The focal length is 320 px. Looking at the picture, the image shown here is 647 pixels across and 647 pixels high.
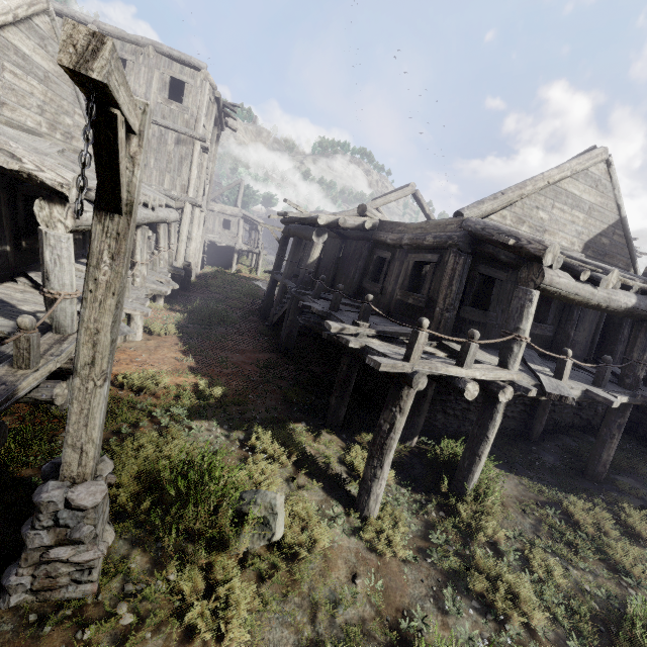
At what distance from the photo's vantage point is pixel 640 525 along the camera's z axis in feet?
22.4

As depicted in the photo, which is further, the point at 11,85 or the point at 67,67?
the point at 11,85

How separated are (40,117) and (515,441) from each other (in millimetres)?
15861

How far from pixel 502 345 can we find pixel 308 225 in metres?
8.59

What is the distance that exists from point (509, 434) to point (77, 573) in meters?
10.6

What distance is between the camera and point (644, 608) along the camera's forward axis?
488 cm

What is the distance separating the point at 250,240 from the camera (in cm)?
3944

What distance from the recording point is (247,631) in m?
3.67

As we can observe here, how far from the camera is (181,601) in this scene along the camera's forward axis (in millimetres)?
3686

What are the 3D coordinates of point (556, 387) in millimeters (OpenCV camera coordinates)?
(4626, 1274, 6422)

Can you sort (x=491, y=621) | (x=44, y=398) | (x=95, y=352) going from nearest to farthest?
(x=95, y=352), (x=44, y=398), (x=491, y=621)

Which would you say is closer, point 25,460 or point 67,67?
point 67,67

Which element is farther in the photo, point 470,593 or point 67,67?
point 470,593

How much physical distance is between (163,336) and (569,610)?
11751 mm

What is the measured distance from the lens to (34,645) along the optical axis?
2934 millimetres

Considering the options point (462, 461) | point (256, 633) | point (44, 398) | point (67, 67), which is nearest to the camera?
point (67, 67)

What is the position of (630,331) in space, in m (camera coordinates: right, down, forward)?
(11.28, 0.28, 11.90)

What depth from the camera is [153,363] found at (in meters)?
8.61

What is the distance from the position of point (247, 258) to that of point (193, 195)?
965 inches

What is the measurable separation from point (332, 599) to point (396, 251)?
357 inches

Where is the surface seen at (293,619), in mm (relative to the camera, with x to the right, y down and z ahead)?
(-371, 3678, 4023)

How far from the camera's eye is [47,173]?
15.8 feet

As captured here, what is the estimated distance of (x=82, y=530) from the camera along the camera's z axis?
3.21 m
